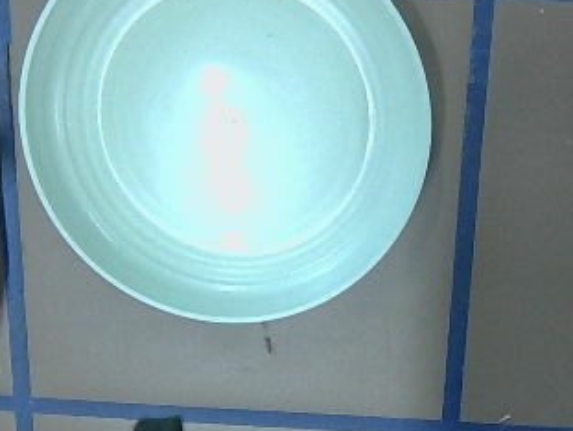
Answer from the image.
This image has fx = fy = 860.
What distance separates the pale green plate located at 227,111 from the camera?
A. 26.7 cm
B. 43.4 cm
B
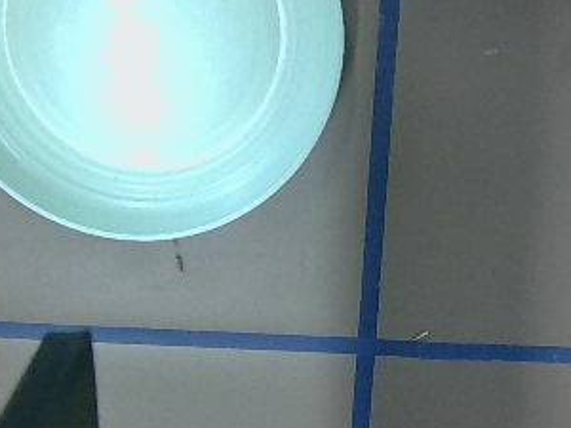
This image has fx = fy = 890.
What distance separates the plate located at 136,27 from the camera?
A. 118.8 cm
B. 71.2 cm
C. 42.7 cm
C
